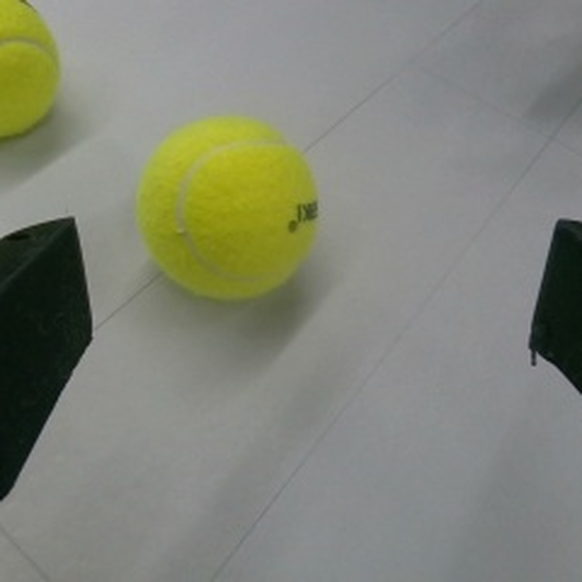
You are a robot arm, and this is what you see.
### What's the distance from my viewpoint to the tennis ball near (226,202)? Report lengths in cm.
16.6

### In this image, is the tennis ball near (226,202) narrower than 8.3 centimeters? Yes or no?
Yes.

